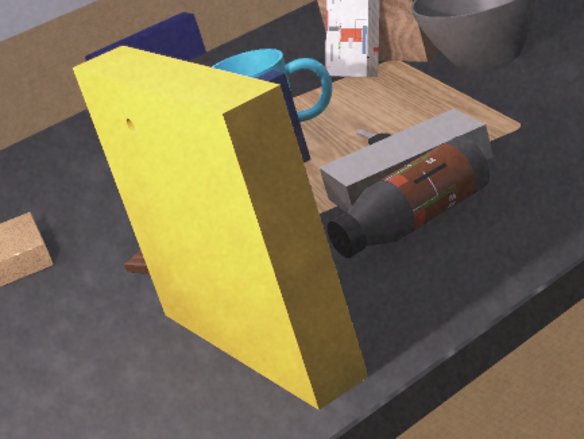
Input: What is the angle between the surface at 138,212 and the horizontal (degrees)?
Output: 90
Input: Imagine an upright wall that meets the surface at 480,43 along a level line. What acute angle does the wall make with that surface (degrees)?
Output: 26
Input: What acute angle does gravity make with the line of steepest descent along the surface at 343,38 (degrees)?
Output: 26
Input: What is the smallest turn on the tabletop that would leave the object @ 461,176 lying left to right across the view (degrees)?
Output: 35
